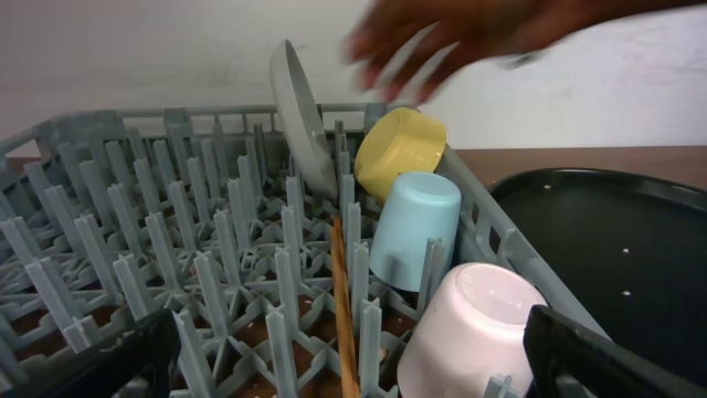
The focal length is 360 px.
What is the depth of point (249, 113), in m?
0.518
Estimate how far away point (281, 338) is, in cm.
20.4
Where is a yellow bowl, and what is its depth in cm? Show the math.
Location: (403, 143)
Endpoints: (356, 177), (440, 122)
Size in pixels = sqrt((440 - 356)^2 + (177 - 122)^2) = 100 px
Real size: about 11.1 cm
Depth = focal length * real size / size in pixels = 360 * 11.1 / 100 = 40.0 cm
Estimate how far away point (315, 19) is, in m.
0.530
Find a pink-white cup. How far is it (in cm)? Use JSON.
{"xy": [465, 349], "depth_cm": 18.0}
